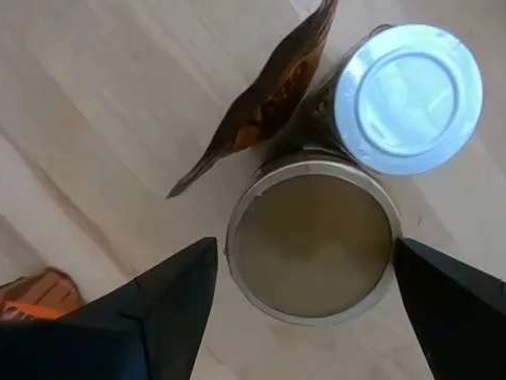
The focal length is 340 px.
To bring the white-capped jar at (410, 97) into the middle of the view after focusing on the dark packet at (263, 100), should I tell the operator to pan right or left? Answer: right
Which way would a fan aimed from the dark packet at (263, 100) at the white-capped jar at (410, 97) push the air, right or left as seen by the camera? Answer: right
